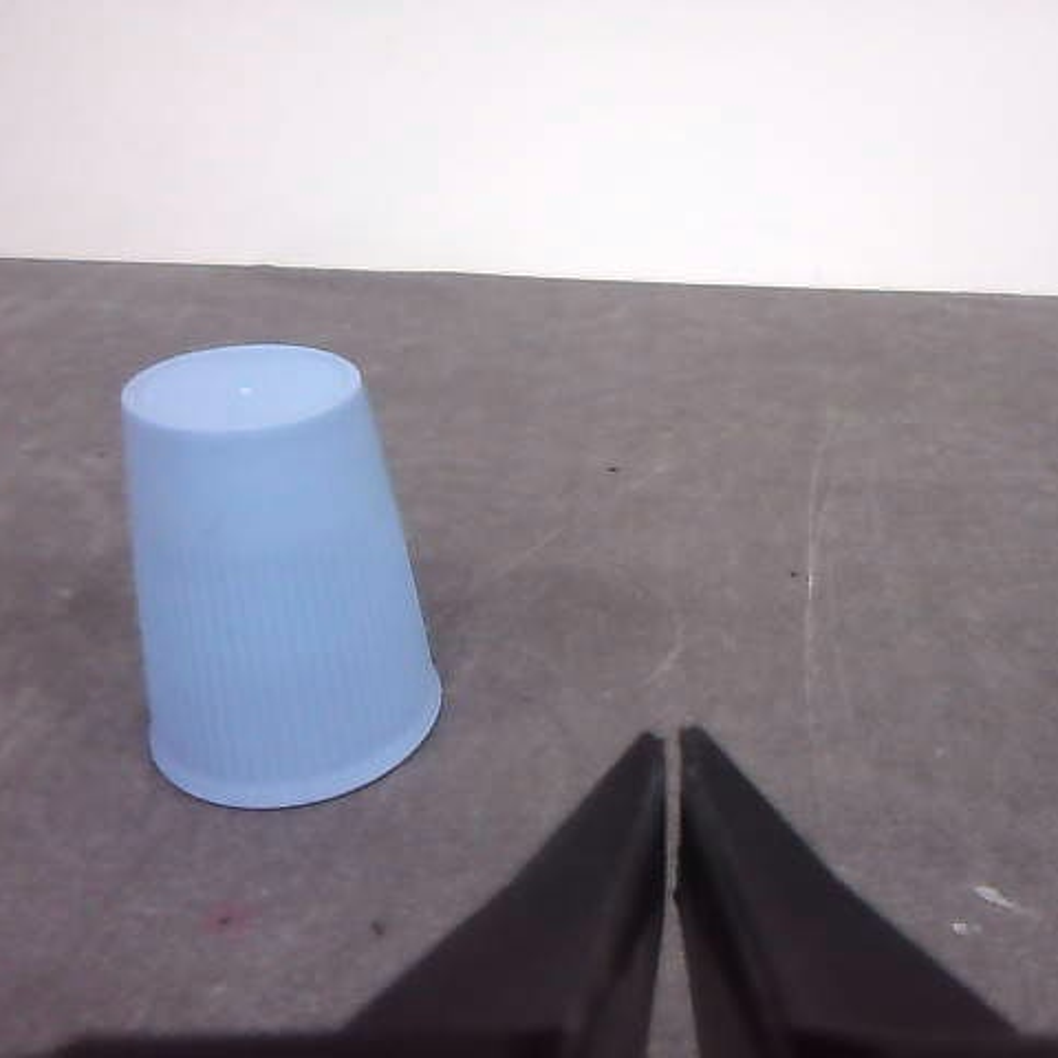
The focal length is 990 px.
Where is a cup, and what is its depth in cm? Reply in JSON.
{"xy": [285, 649], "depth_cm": 25.8}
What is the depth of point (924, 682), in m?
0.338
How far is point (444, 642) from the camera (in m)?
0.341
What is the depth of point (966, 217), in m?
0.696
